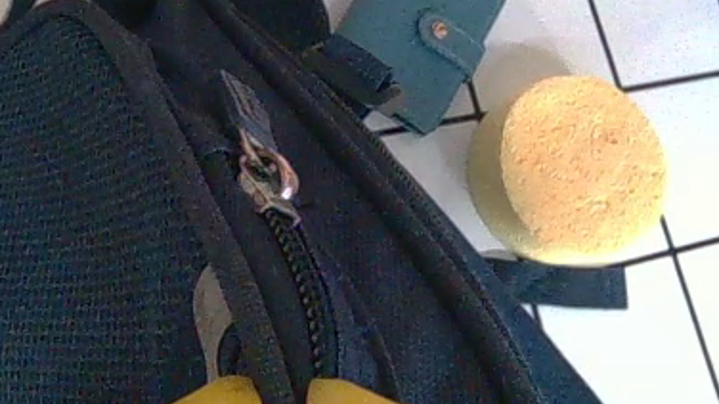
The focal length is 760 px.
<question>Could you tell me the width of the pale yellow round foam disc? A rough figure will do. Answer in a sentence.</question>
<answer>The width across the pale yellow round foam disc works out to 0.11 m.</answer>
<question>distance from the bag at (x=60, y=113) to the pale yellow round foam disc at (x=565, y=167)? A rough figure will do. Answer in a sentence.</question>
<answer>The estimated distance from the pale yellow round foam disc at (x=565, y=167) to the bag at (x=60, y=113) is 0.32 m.</answer>
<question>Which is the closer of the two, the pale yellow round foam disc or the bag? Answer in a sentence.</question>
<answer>Looking at the pale yellow round foam disc and the bag, what sits nearer the lens is the bag.</answer>
